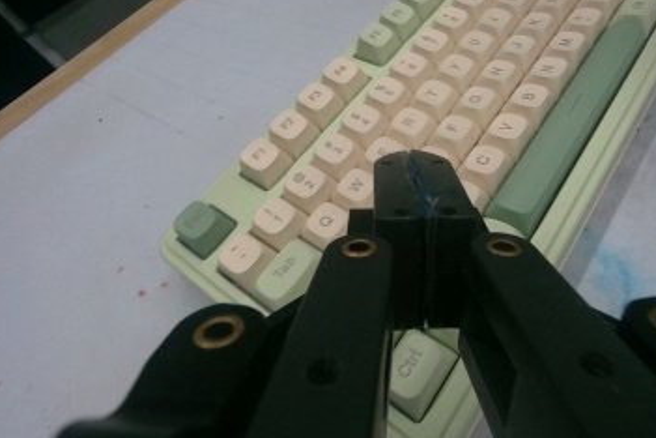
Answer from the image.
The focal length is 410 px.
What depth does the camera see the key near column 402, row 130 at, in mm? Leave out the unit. 171
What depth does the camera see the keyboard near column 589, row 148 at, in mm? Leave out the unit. 156
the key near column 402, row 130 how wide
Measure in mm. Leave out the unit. 17
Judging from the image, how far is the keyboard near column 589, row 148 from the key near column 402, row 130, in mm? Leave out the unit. 74
